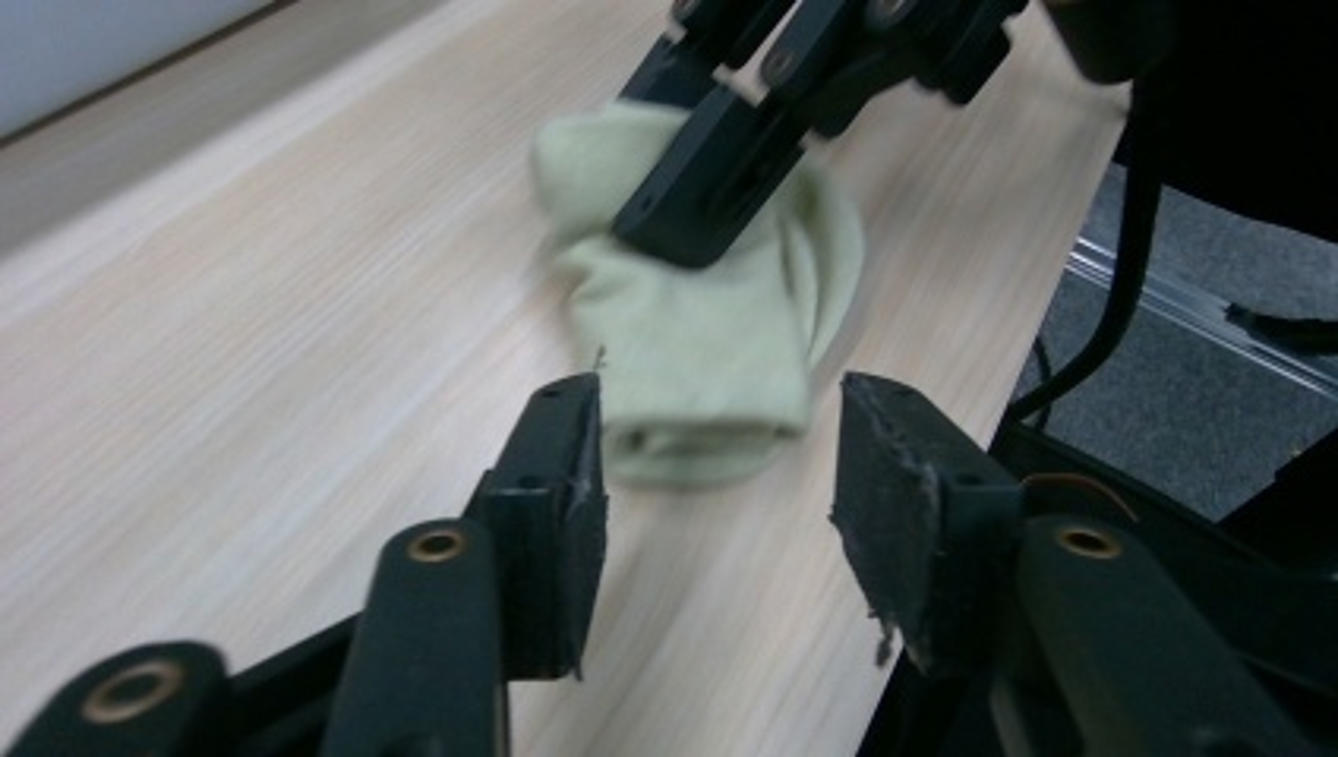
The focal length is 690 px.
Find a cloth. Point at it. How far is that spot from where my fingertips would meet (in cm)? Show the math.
Where the fingertips would meet: at (727, 424), depth ≈ 11.4 cm
Cloth: at (708, 339), depth ≈ 15.0 cm
Forward = object depth − fingertip depth = 15.0 − 11.4 = 3.6 cm
Right of the fingertips ≈ -0.1 cm
Down from the fingertips ≈ -1.6 cm
Total distance = √(forward² + right² + down²) = √(3.6² + (-0.1)² + (-1.6)²) = 3.9 cm
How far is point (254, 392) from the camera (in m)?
0.144
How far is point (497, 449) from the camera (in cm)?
14.6
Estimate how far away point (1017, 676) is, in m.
0.070
